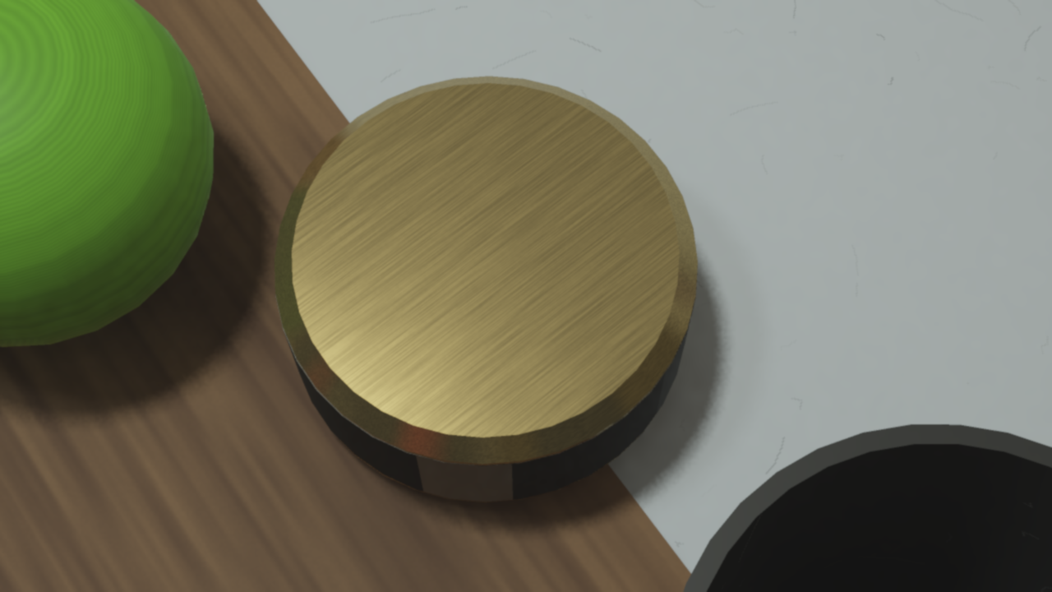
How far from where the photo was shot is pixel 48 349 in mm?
363

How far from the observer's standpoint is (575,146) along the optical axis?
0.342 meters

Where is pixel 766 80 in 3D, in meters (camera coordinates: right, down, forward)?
(0.056, -0.050, 0.389)

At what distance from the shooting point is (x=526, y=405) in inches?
12.61

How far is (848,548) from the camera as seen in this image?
277 millimetres

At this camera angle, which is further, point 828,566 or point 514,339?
point 514,339

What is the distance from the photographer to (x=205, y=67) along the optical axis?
390 millimetres

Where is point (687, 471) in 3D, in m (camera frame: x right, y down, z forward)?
(0.034, 0.037, 0.353)

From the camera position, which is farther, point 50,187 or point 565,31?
point 565,31

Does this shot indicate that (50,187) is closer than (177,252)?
Yes

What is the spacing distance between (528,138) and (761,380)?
7.3 centimetres

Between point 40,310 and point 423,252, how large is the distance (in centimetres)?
7.4

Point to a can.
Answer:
(486, 287)

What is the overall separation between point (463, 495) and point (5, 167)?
0.110 m

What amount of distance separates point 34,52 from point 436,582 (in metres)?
0.131

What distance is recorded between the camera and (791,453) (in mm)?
354

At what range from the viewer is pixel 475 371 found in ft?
1.060

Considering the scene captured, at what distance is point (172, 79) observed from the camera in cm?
32.7
